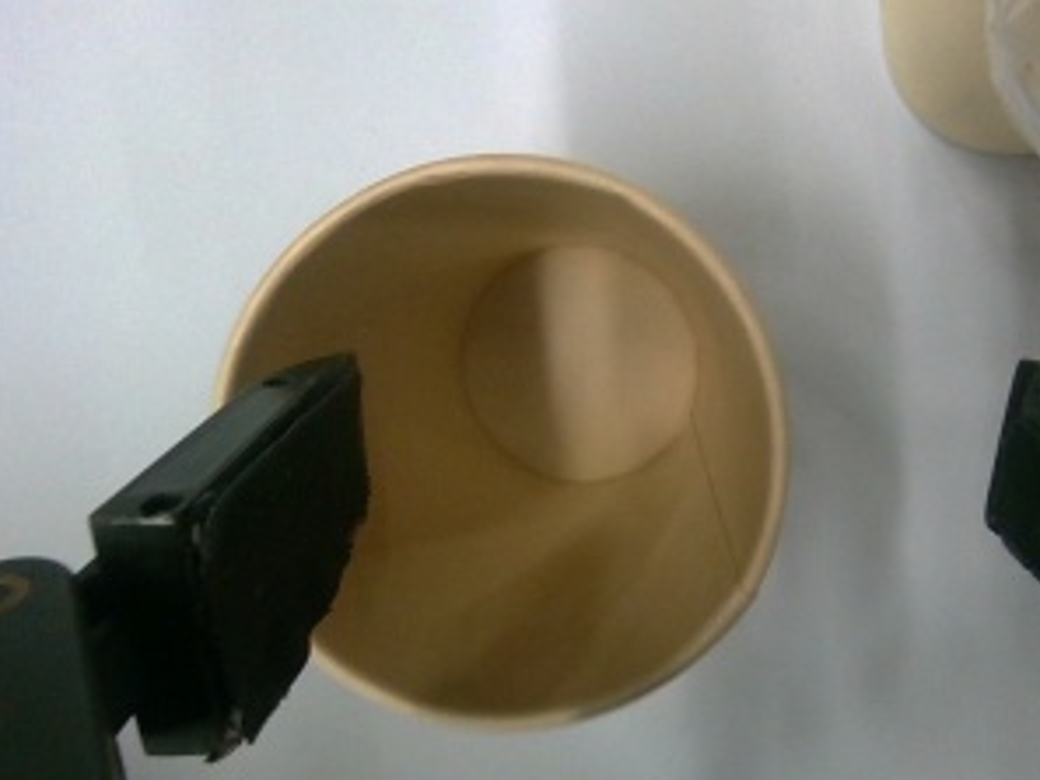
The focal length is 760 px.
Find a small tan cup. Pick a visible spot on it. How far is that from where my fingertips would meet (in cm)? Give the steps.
Where the fingertips would meet: at (661, 404), depth ≈ 11.2 cm
Small tan cup: at (537, 313), depth ≈ 17.2 cm
Ahead = object depth - fingertip depth = 17.2 - 11.2 = 6.0 cm
Right of the fingertips ≈ -2.3 cm
Down from the fingertips ≈ -1.7 cm
Total distance = sqrt(ahead^2 + right^2 + down^2) = sqrt(6.0^2 + (-2.3)^2 + (-1.7)^2) = 6.6 cm
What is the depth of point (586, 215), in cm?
11.6
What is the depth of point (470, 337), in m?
0.17
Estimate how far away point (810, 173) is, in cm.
16.2
